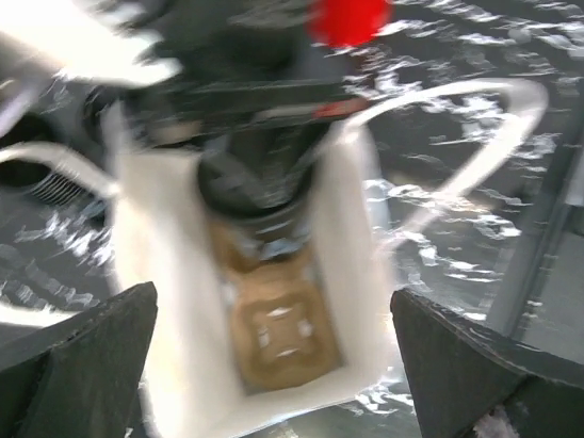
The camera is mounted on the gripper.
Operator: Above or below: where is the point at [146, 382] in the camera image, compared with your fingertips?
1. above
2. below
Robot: 2
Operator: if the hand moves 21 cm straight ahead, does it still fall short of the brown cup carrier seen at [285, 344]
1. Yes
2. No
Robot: 2
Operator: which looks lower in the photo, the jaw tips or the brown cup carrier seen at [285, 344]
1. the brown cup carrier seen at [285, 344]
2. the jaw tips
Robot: 1
